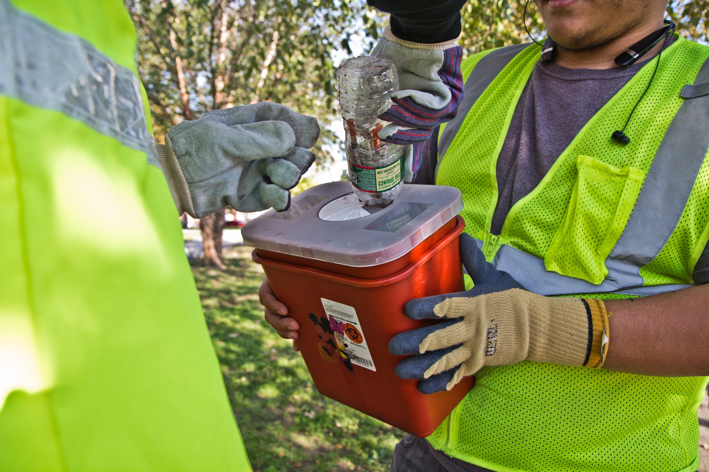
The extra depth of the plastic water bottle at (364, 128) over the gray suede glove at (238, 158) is 0.115 m.
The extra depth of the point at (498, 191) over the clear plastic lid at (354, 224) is 0.101 m.
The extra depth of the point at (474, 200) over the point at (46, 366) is 0.440 m.
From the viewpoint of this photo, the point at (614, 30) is 0.648 m away.
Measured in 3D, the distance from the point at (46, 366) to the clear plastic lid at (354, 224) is 0.372 m.
